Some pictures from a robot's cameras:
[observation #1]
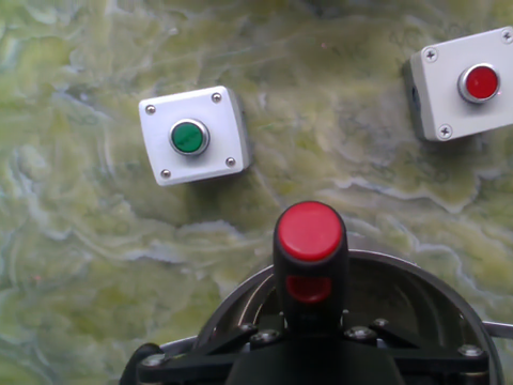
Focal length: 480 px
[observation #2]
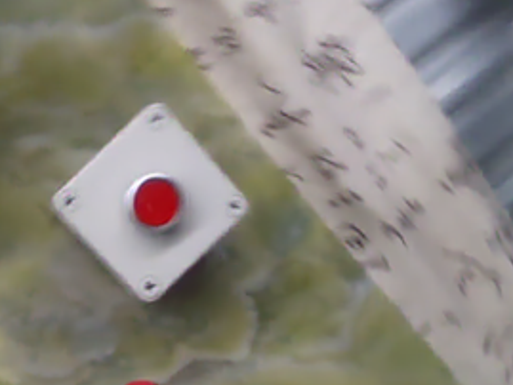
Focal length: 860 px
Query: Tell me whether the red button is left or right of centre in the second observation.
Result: Left
